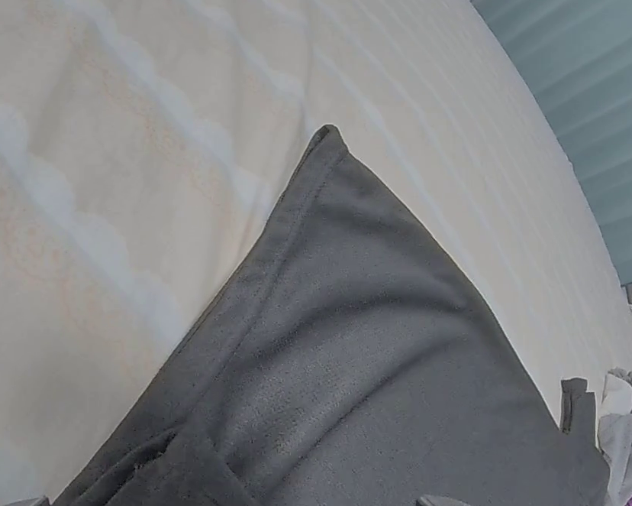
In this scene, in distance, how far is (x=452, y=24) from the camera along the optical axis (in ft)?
2.225

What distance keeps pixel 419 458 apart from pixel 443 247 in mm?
158

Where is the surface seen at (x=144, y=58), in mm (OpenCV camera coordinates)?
(-77, -96, 171)

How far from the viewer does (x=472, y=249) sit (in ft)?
1.118

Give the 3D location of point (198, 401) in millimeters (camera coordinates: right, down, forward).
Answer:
(-41, 53, 130)

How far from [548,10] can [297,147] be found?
1.501 metres

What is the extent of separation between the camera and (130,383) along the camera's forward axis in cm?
11.8

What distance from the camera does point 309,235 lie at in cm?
19.7

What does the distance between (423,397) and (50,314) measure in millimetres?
196

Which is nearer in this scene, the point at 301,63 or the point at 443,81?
the point at 301,63

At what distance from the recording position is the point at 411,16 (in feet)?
1.656

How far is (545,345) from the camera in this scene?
41.6 cm

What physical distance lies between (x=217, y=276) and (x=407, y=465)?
0.141m

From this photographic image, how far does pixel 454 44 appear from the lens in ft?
1.991

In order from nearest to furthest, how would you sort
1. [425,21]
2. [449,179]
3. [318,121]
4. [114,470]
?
[114,470]
[318,121]
[449,179]
[425,21]

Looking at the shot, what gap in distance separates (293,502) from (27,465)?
0.334 feet

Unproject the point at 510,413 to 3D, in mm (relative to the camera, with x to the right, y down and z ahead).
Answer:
(161, 122, 295)

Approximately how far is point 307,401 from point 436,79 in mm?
420

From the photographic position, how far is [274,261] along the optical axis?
174 millimetres

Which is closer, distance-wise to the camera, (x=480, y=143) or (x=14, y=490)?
(x=14, y=490)

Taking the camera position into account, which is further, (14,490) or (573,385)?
(573,385)

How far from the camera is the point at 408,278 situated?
0.794 ft

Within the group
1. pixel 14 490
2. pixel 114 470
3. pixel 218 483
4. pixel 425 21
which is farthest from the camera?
pixel 425 21
